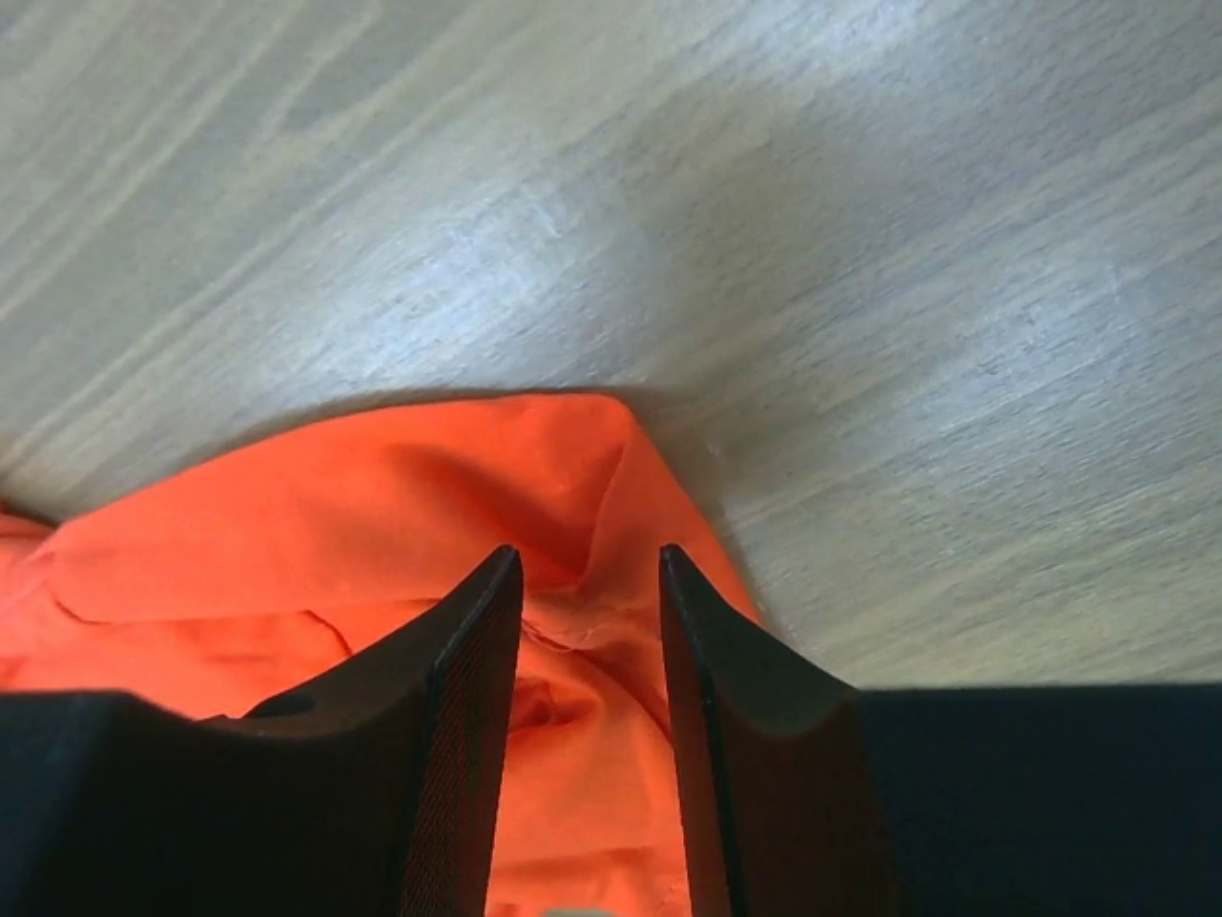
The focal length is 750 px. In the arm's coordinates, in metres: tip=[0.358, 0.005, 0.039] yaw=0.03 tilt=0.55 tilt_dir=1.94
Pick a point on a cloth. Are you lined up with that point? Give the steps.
Cloth: pixel (231, 581)
Spot straight below the gripper: (596, 540)
Error right in the picture ≈ -0.083 m
Error up in the picture ≈ -0.014 m
Picture right, in the arm's axes = (cos(yaw), sin(yaw)) = (cos(0.03), sin(0.03)) = (1.000, 0.030)
Picture up, in the arm's axes = (-sin(yaw), cos(yaw)) = (-0.030, 1.000)
Move = error right * picture right + error up * picture up = -0.083 * (1.000, 0.030) + (-0.014) * (-0.030, 1.000) = (-0.083, -0.016) m
New position = tip + move = (0.358, 0.005) + (-0.083, -0.016) = (0.275, -0.011) m
Distance to move = sqrt((-0.083)^2 + (-0.016)^2) = 0.085 m
Lined up (within 0.02 m)? 0.085 >= 0.02, so no
